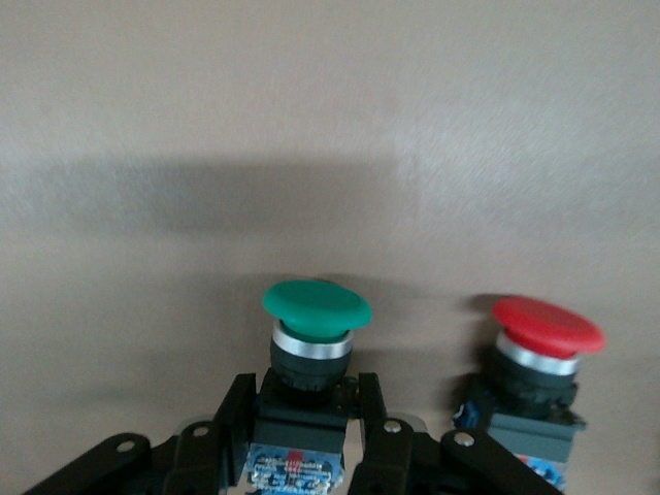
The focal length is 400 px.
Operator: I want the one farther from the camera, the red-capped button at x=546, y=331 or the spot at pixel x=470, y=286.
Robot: the spot at pixel x=470, y=286
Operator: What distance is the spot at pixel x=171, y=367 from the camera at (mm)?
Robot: 173 millimetres
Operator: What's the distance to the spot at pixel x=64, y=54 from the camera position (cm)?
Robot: 15.2 centimetres
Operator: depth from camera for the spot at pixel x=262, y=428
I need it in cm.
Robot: 13.3 centimetres
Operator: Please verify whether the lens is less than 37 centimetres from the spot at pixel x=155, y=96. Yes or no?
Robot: yes
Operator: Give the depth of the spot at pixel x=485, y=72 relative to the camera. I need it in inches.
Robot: 5.8 inches
